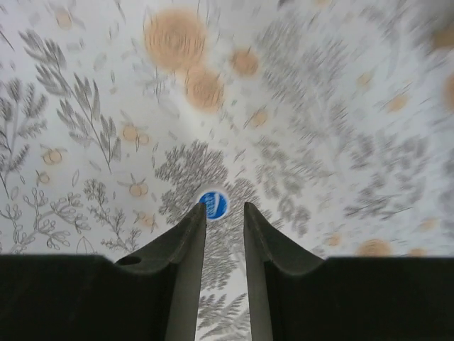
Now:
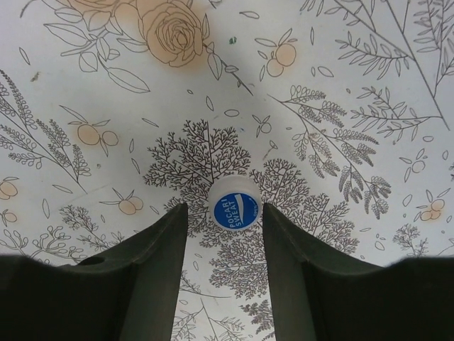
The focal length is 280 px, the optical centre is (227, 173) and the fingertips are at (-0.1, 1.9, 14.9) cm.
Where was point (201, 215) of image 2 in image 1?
[185, 208]
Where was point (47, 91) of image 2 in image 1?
[116, 100]
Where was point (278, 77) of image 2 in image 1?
[254, 128]
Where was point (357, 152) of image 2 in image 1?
[291, 186]
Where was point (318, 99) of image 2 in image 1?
[274, 147]
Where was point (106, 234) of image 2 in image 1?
[110, 209]
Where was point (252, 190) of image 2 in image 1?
[225, 195]
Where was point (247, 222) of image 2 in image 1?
[218, 214]
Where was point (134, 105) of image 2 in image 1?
[166, 122]
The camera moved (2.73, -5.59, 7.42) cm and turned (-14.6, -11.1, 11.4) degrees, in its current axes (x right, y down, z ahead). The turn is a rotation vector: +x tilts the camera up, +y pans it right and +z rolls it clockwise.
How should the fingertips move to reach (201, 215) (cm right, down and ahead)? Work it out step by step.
In image 1: (185, 208)
Lens distortion: small
Without the rotation = (185, 208) rotated by (14.6, 11.1, -11.4) degrees = (240, 139)
Parallax in y = 139 - 215 = -76 px
Pixels from centre = 139 - 173 = -34 px
Depth = (focal length * move down - pixels from centre * move ahead) / parallax = (280 * (-5.59) - (-34) * 7.42) / (-76) = (-1565.2 - (-252.28)) / (-76) = -1312.92 / (-76) = 17.3 cm
Right of the camera = (x - centre x) * depth / focal length = (201 - 227) * 17.3 / 280 = -1.6 cm
Down from the camera = (y - centre y) * depth / focal length = (215 - 173) * 17.3 / 280 = 2.6 cm
Offset = (right, down, depth) - fingertips = (-1.6, 2.6, 17.3) - (-0.1, 1.9, 14.9) = (-1.5, 0.7, 2.4) cm
Would closing now pinch that exact spot? no
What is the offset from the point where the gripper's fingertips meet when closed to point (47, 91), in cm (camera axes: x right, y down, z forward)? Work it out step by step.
In image 1: (116, 100)
Lens distortion: small
Without the rotation = (116, 100) rotated by (14.6, 11.1, -11.4) degrees = (148, 44)
Parallax in x = 148 - 47 = 101 px
Pixels from centre = 148 - 227 = -79 px
Depth = (focal length * move right - pixels from centre * move ahead) / parallax = (280 * 2.73 - (-79) * 7.42) / 101 = (764.4 - (-586.18)) / 101 = 1350.58 / 101 = 13.4 cm
Right of the camera ≈ -8.8 cm
Down from the camera ≈ -4.0 cm
Offset = (right, down, depth) - fingertips = (-8.8, -4.0, 13.4) - (-0.1, 1.9, 14.9) = (-8.7, -5.9, -1.5) cm
Would closing now pinch that exact spot? no
